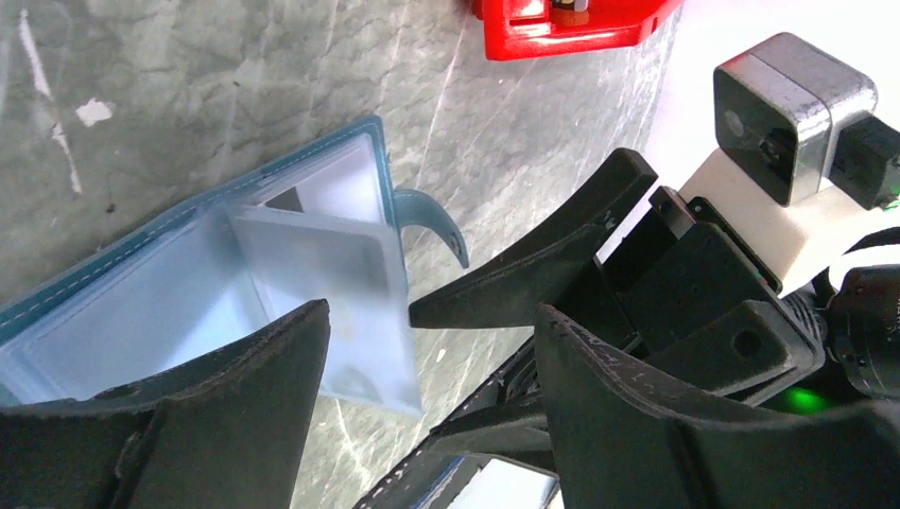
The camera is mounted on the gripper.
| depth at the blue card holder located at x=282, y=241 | 15.2 cm. |
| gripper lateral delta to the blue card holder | 4.9 cm to the left. |
